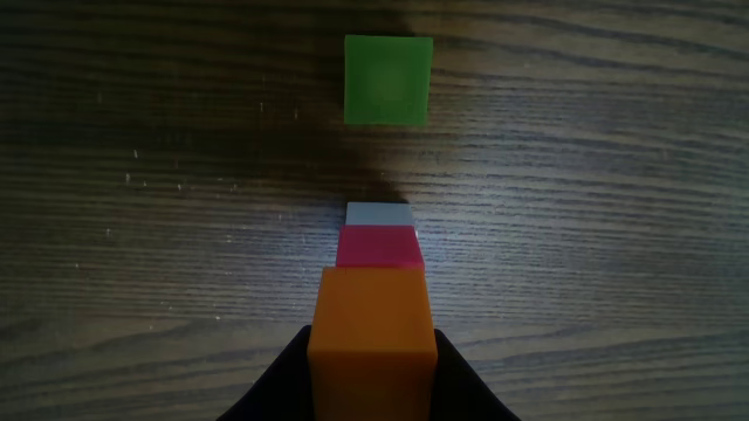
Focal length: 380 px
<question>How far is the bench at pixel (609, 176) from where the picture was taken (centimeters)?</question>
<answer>It's about 15.7 cm away.</answer>
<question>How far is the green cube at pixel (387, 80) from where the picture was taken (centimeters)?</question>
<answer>It's about 11.6 cm away.</answer>
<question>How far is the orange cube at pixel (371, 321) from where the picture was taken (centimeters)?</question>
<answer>It's about 8.0 cm away.</answer>
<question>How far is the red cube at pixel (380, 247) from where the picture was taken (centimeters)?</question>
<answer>It's about 11.7 cm away.</answer>
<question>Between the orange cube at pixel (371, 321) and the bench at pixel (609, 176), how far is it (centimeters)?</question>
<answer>Close to 13.2 cm.</answer>
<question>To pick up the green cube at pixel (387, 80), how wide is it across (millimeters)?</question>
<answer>26 mm or so.</answer>
